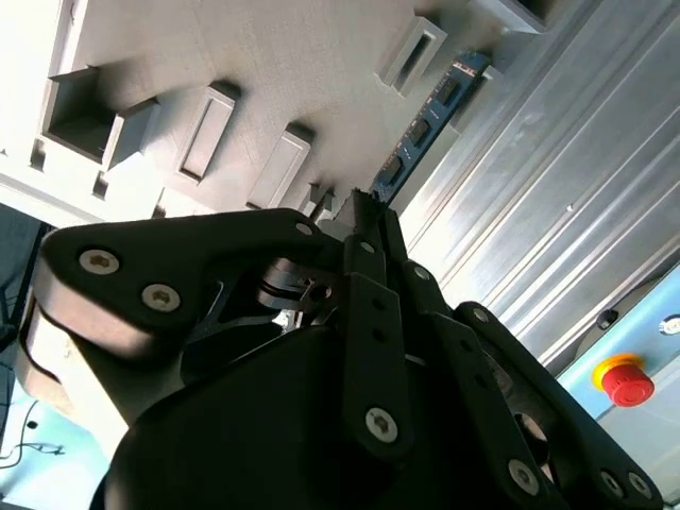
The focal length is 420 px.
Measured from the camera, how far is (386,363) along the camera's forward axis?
80 millimetres

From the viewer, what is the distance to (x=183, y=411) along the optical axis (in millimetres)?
61

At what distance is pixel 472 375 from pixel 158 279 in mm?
65

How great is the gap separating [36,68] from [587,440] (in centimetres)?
30.4

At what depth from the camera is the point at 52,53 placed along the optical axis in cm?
23.1

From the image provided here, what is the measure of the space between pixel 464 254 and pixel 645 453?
24.9 centimetres

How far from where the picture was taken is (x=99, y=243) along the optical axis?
8.0 cm

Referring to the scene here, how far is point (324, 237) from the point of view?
0.424ft

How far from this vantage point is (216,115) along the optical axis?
0.757 ft

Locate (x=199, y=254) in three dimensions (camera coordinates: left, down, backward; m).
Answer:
(0.030, 0.001, -0.090)

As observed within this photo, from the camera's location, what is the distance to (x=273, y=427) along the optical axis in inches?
2.57

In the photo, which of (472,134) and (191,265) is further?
(472,134)

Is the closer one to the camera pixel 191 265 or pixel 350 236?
pixel 191 265

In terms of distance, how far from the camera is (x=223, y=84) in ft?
0.757

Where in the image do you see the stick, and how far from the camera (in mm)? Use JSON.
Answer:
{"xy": [430, 122], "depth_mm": 155}

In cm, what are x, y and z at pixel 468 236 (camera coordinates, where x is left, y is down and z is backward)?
(-8.8, -1.0, -28.6)

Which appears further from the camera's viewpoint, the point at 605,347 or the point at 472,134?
the point at 605,347

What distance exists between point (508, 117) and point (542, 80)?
0.084 ft

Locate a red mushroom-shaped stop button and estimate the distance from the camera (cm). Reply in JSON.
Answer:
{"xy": [625, 383], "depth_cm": 27.5}
